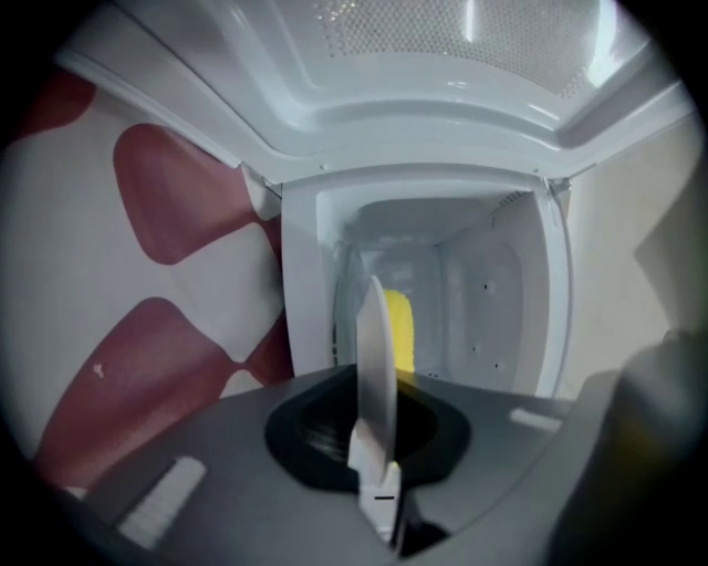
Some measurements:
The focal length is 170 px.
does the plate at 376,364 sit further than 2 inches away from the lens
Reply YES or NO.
YES
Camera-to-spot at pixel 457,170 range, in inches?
I'd say 3.6 inches.
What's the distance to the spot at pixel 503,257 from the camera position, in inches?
I'd say 6.1 inches.
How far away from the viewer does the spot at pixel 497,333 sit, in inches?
7.1 inches or so.
